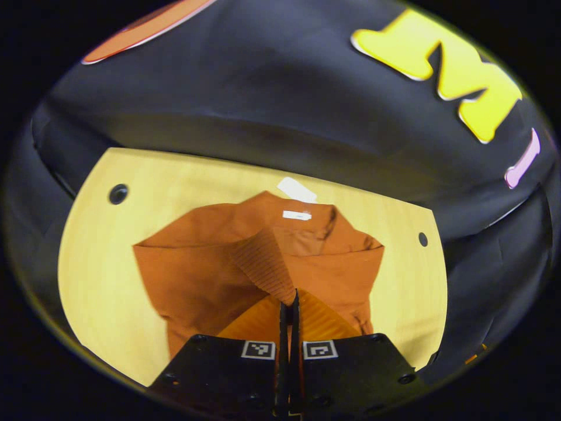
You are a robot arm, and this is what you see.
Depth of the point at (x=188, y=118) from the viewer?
0.23m
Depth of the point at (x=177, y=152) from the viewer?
0.32m
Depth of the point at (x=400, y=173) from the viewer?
0.33m
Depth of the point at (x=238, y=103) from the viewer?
0.21m
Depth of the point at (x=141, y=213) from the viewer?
0.26m
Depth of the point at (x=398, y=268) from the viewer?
0.33m
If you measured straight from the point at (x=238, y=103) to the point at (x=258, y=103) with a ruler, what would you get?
0.03m
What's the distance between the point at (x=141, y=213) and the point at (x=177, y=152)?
0.15m
